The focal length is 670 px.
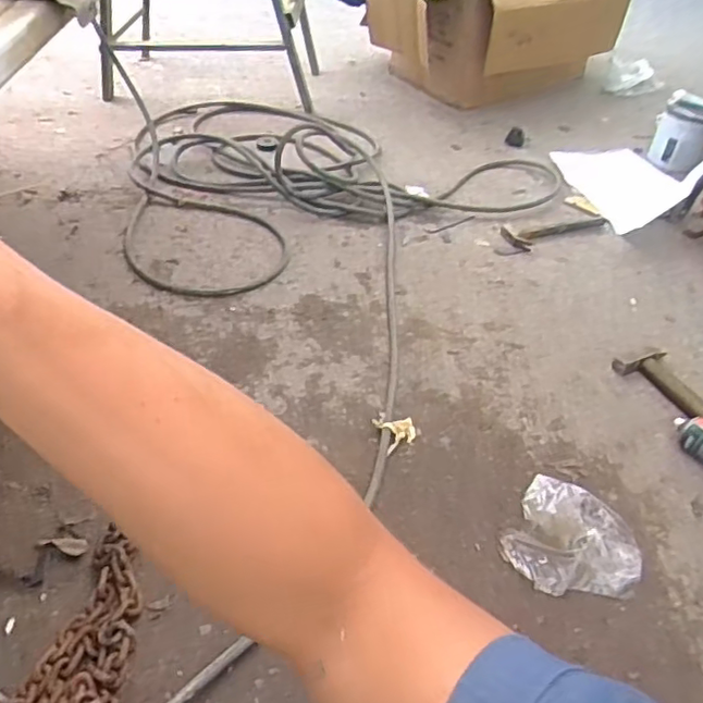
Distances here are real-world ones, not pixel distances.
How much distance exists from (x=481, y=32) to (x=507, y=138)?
322mm

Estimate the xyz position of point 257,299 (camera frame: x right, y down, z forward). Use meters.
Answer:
(-0.216, -0.119, 1.543)

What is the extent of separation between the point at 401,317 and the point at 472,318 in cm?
16.5

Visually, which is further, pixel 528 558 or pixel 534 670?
pixel 528 558

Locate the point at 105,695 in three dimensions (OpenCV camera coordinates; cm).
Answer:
(-33.3, 46.5, 90.8)

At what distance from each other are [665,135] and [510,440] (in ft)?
3.84

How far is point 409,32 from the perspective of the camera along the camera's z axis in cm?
211.4

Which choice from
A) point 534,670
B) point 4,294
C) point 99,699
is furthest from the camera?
point 99,699

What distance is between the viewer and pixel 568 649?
1.03 meters

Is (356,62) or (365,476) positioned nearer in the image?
(365,476)

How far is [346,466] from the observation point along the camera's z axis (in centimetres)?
121.5

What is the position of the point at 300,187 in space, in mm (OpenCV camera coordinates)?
(-137, -444, 1824)

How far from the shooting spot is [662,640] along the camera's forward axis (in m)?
1.03

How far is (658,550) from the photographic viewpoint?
1.14m

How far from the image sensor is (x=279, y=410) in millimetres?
1310

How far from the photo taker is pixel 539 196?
185.5 centimetres

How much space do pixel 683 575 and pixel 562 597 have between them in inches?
9.26

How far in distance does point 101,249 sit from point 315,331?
2.019 feet

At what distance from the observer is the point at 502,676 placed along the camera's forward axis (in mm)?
237

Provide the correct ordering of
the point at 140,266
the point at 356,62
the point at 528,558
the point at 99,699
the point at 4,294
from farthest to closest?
the point at 356,62
the point at 140,266
the point at 528,558
the point at 99,699
the point at 4,294

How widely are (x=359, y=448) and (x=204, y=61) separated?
1821mm

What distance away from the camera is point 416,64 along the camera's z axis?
218.6 centimetres

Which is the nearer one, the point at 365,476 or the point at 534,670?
the point at 534,670
